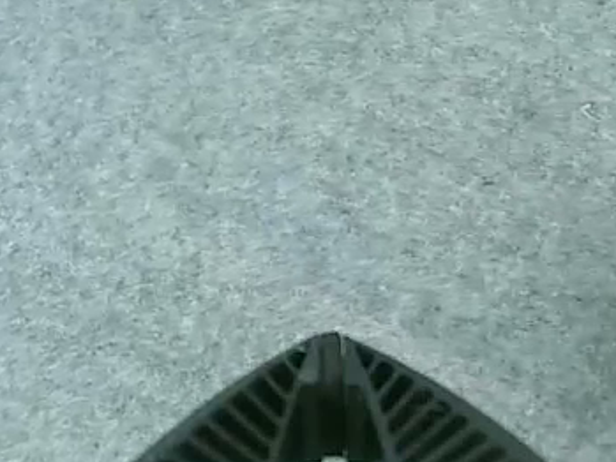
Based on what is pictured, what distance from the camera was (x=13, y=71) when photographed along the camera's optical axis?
38.4cm

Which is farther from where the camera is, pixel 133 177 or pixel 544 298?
pixel 133 177

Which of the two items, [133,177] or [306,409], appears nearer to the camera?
[306,409]

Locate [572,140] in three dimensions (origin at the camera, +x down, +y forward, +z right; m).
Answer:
(-0.039, 0.333, 0.114)

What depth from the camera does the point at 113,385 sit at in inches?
13.25

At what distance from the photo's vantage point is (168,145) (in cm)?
36.2

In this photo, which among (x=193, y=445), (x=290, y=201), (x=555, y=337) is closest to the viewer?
(x=193, y=445)

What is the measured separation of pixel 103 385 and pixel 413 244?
140mm

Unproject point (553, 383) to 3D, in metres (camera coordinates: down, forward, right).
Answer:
(0.060, 0.307, 0.096)

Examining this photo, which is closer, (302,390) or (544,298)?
(302,390)

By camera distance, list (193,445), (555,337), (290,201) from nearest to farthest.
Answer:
(193,445) < (555,337) < (290,201)

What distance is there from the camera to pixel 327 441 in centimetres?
12.6

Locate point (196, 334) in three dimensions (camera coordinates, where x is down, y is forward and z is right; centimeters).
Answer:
(4.3, 33.7, -4.6)

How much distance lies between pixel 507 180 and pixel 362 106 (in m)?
0.072

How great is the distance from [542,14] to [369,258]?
136 mm

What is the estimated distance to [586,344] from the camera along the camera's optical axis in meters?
0.309

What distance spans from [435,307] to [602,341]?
0.223 feet

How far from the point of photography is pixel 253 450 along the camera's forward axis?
0.108m

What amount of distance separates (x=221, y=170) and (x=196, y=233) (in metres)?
0.030

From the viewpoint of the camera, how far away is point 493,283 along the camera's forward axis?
0.323 meters

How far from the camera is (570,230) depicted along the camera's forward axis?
0.323 metres

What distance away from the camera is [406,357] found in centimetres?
31.9

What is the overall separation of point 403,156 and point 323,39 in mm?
68
